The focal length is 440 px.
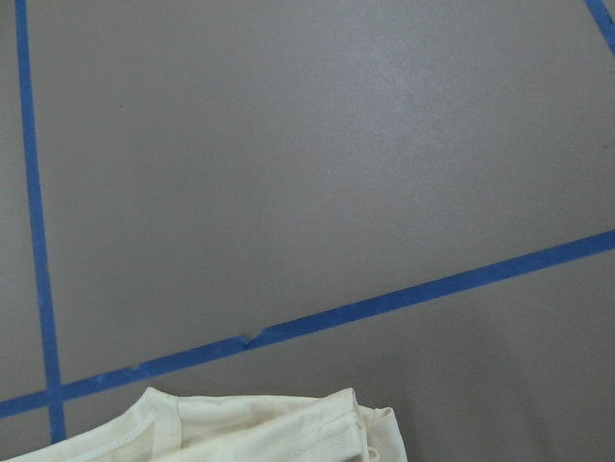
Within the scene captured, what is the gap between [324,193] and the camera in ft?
0.921

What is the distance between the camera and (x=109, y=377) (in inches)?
10.77

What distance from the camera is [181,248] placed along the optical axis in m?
0.287

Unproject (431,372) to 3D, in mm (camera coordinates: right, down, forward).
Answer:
(68, 79, 244)

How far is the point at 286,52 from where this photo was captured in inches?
12.26

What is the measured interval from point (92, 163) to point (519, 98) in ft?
0.947

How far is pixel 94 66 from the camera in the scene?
1.105ft

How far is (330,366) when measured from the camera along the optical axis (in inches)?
10.00

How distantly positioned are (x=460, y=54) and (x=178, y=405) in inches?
11.07

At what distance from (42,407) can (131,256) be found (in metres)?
0.107

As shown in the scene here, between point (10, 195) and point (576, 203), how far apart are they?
0.375m

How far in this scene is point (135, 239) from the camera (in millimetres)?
295

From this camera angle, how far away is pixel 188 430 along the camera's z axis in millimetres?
257

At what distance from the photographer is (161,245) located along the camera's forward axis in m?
0.290

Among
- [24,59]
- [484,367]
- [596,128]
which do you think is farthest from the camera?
[24,59]

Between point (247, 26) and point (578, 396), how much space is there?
1.023 ft

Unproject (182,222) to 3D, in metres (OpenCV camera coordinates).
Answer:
(-0.083, -0.004, 0.292)

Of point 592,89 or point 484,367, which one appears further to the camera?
point 592,89

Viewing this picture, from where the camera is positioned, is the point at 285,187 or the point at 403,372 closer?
the point at 403,372

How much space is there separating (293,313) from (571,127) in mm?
200

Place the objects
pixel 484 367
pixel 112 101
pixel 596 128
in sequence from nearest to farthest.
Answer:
1. pixel 484 367
2. pixel 596 128
3. pixel 112 101

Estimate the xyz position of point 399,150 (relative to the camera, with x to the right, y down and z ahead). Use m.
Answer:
(0.057, -0.050, 0.280)
